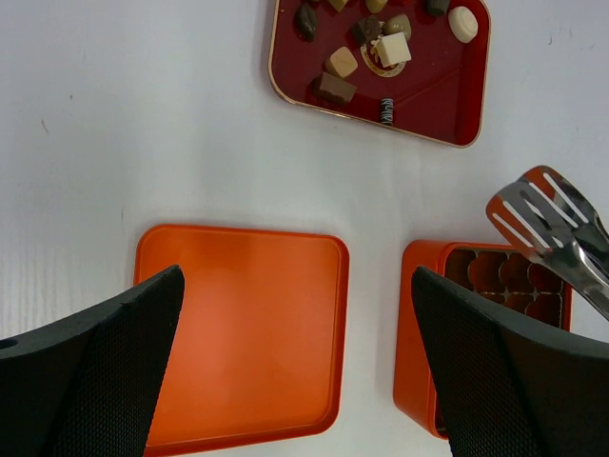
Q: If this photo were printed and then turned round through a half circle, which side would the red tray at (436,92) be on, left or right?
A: Left
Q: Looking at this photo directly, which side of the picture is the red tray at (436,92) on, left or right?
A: Right
